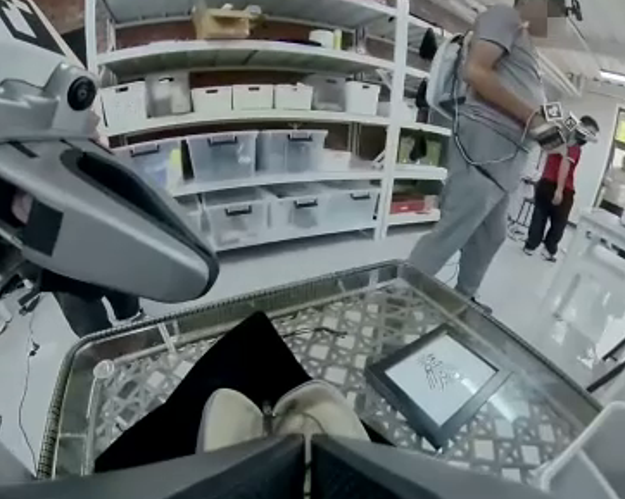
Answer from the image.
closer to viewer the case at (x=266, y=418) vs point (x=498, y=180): The case at (x=266, y=418).
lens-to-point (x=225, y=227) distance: 1.68 m.
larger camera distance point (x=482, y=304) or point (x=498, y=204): Point (x=482, y=304).
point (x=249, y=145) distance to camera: 1.58 m.
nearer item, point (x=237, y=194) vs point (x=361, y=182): Point (x=237, y=194).
